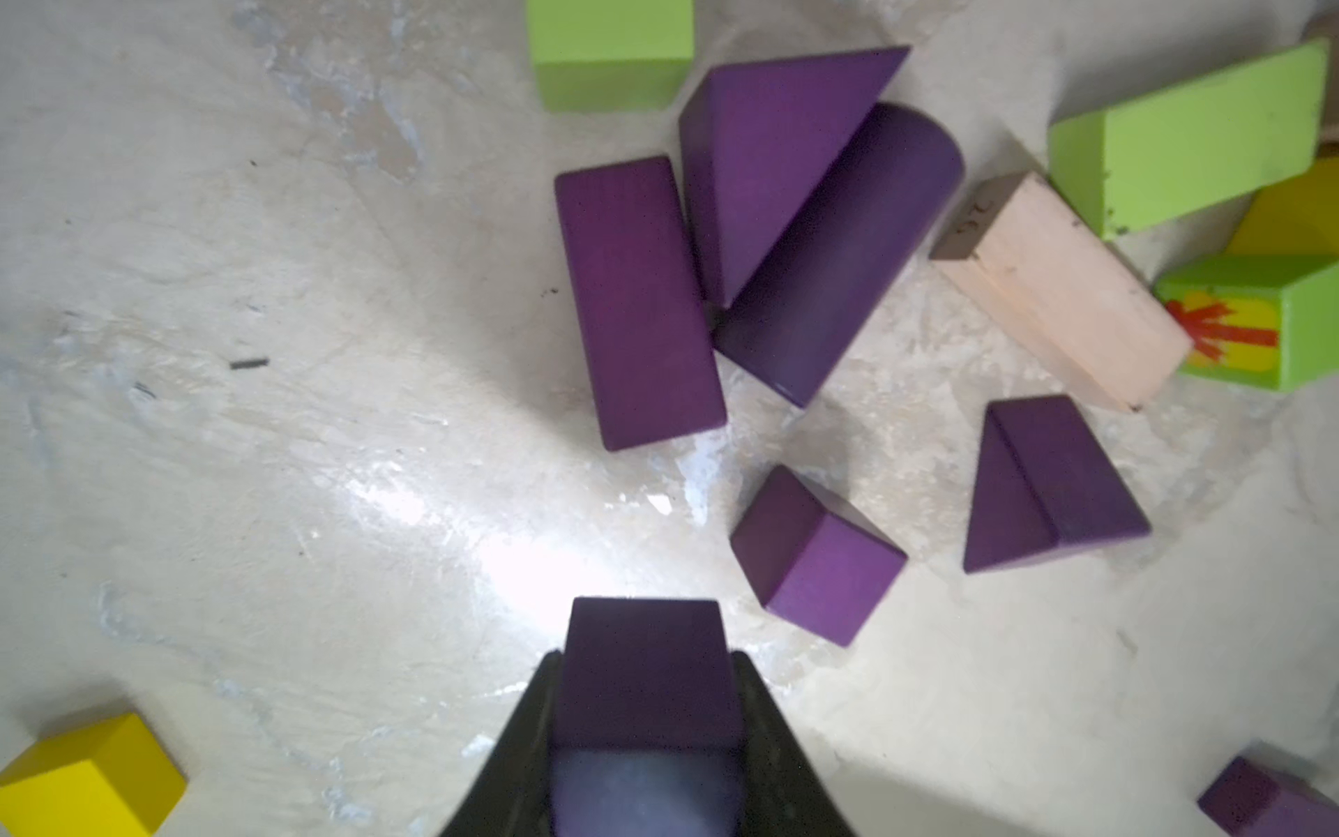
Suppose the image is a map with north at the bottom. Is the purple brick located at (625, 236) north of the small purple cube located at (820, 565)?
no
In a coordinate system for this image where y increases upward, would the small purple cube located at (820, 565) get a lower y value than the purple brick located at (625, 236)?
yes
